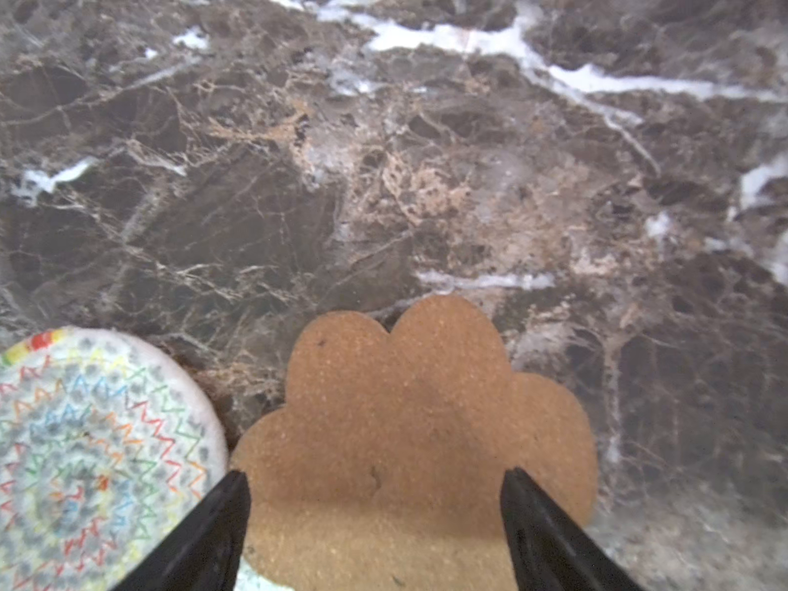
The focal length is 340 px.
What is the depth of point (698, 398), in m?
0.111
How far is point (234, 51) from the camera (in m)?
0.124
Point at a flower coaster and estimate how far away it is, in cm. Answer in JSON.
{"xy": [414, 412], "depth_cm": 10.7}
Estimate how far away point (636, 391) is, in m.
0.112
